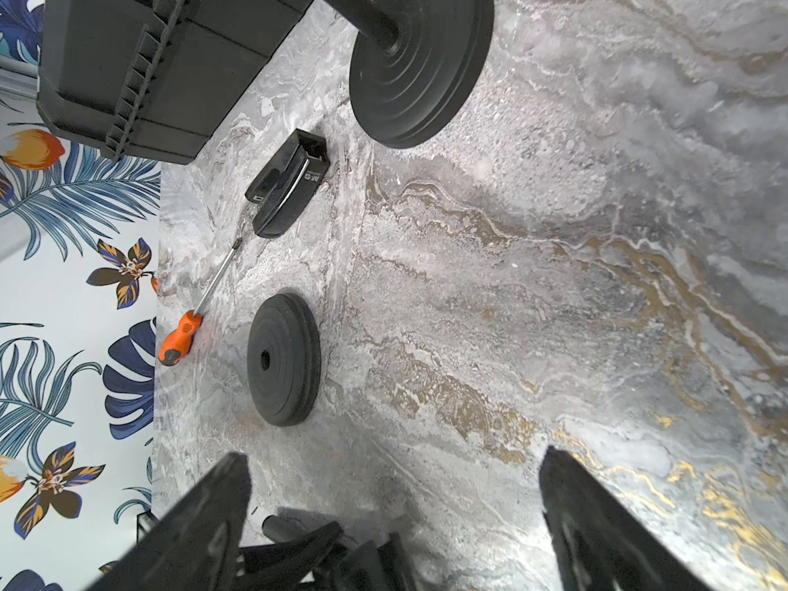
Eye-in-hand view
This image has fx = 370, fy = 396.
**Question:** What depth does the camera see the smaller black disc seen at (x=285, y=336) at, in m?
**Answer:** 0.315m

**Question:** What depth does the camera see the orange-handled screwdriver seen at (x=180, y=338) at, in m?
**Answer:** 0.518m

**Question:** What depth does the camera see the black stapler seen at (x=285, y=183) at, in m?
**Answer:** 0.317m

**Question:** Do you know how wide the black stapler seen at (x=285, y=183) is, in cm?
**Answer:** 5.2cm

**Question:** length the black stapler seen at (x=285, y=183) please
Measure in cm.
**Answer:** 10.1cm

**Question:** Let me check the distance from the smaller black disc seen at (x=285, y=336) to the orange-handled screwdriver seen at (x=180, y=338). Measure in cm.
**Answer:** 29.6cm

